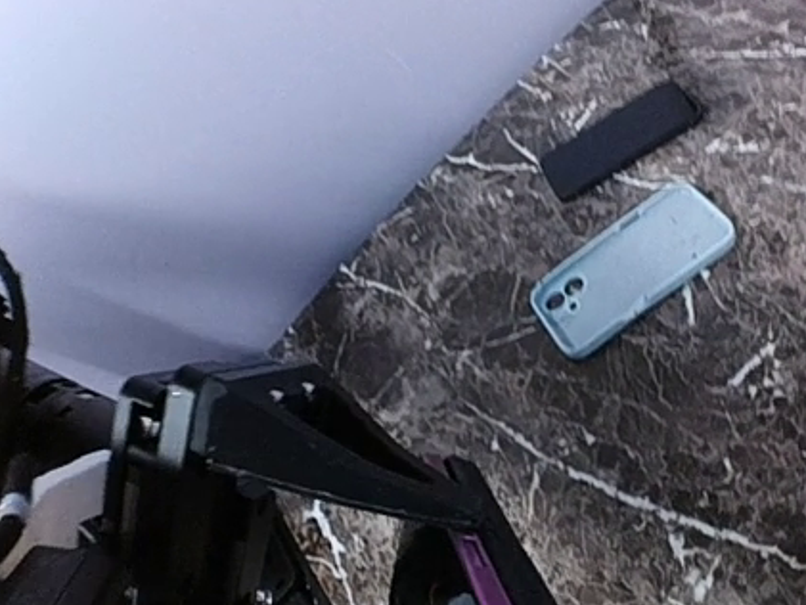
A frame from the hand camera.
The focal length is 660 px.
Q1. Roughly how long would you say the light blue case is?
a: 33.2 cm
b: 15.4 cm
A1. b: 15.4 cm

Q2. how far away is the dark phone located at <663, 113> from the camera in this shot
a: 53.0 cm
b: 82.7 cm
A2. a: 53.0 cm

